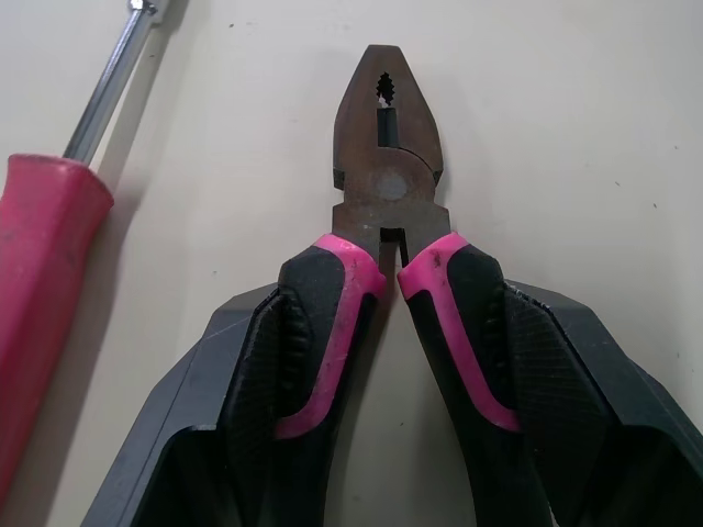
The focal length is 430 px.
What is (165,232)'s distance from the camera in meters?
0.10

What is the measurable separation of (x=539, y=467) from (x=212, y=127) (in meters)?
0.11

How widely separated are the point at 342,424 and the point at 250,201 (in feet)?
0.19

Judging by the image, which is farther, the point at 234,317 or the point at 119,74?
the point at 119,74

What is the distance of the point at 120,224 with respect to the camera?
0.10m

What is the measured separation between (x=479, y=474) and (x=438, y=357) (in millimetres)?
22

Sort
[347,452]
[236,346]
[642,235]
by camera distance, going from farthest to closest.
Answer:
[642,235] → [347,452] → [236,346]

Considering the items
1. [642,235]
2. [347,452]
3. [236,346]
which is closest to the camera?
[236,346]

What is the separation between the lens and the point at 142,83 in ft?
0.39

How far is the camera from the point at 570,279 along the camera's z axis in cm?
10.6

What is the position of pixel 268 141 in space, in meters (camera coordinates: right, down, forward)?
(-0.021, -0.032, 0.114)

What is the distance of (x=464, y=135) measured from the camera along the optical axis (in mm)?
120

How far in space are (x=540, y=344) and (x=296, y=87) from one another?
0.09 metres

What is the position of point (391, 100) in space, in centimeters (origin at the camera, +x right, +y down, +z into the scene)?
(1.0, -3.9, 10.5)

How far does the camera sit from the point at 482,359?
0.08 metres

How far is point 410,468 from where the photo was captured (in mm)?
87

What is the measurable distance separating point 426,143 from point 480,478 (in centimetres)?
7.0

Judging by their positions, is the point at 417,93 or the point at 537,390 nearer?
the point at 537,390

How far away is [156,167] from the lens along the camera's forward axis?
11.0 centimetres

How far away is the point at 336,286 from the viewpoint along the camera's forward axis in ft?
0.27

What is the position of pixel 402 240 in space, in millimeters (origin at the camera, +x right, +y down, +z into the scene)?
(11, -4, 92)

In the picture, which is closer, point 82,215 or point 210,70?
point 82,215
